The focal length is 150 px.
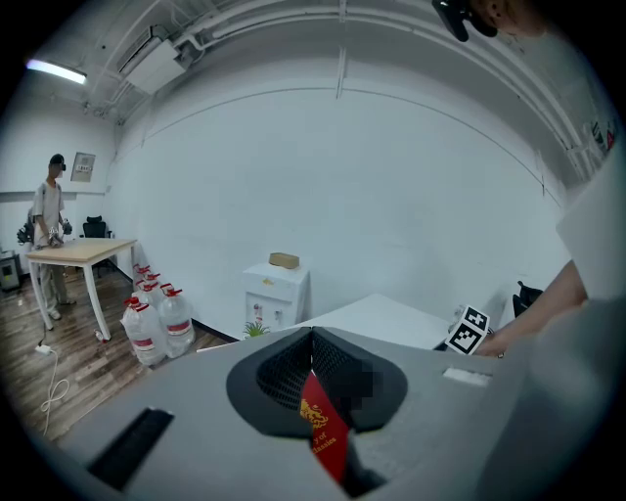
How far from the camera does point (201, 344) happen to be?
1009mm

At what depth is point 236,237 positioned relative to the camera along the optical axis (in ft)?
3.221

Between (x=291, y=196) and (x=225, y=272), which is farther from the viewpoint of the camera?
(x=225, y=272)

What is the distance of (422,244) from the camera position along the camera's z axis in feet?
2.700

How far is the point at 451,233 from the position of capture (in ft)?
2.569

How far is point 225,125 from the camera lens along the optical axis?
2.864 feet

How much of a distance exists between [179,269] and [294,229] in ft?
3.961

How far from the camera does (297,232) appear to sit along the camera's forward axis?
3.013 feet

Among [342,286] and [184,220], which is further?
[184,220]

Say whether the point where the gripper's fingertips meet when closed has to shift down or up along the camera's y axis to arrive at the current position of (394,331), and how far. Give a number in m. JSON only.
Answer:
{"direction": "down", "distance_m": 0.248}

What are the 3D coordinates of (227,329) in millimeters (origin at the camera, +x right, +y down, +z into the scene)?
(-768, 680, 1124)

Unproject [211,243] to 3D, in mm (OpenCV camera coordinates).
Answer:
(-794, -77, 1019)

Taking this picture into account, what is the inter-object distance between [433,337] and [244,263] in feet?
3.791

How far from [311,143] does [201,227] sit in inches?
40.60

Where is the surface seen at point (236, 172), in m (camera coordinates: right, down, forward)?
(-0.557, -0.578, 0.916)

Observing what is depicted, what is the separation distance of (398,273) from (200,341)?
5.718ft

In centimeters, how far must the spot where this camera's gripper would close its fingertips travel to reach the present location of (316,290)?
87.0

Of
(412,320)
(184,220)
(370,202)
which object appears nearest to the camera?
(412,320)

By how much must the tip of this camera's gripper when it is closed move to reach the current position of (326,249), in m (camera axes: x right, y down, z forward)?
(0.069, -0.078, 0.801)

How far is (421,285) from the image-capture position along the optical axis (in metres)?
0.858

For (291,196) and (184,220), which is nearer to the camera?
(291,196)

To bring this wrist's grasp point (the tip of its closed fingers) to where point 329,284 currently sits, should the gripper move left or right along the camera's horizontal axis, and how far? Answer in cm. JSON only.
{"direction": "right", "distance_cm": 9.1}

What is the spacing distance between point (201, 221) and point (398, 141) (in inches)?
61.09

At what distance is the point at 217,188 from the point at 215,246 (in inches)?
17.39

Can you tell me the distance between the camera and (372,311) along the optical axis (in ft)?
2.090

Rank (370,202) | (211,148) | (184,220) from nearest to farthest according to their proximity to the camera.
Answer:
(370,202), (211,148), (184,220)

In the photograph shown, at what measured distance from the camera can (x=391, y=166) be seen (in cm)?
78.3
